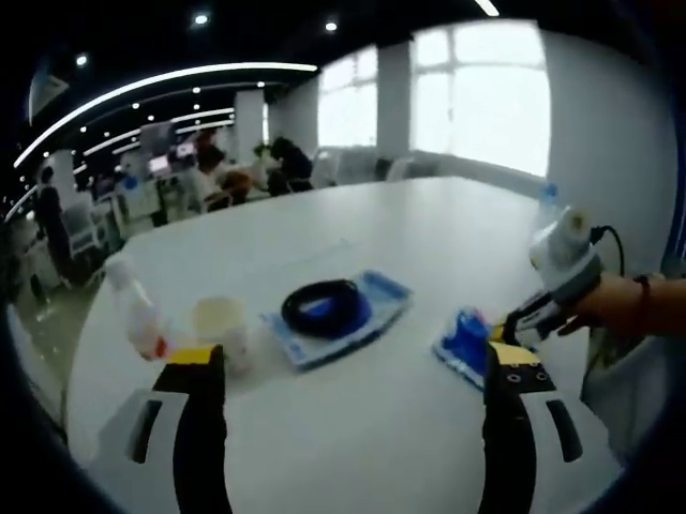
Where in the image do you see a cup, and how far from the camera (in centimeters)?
(220,322), 20.5 centimeters

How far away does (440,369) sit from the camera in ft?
0.771

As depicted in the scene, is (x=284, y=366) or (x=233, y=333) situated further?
(x=284, y=366)

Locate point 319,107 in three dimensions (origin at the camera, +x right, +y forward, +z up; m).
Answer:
(-0.629, 3.782, 2.808)

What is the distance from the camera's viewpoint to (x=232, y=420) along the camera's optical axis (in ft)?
0.541

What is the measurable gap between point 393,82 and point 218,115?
15.425 ft

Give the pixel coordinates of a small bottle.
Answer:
(135, 312)

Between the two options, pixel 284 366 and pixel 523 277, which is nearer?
pixel 284 366

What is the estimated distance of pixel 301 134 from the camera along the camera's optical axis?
448.8 cm

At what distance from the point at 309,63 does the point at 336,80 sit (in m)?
0.709

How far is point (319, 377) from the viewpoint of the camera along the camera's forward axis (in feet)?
0.759

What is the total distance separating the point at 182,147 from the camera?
399.8 centimetres

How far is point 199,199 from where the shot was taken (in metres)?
1.753

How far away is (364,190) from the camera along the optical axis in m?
1.100

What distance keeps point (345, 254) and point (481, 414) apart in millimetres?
403

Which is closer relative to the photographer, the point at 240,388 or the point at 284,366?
the point at 240,388

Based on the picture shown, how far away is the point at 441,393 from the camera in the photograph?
205 millimetres

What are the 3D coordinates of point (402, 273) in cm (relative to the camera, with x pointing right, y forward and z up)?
(9.7, 43.1, -4.3)

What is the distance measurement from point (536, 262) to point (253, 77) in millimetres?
5545
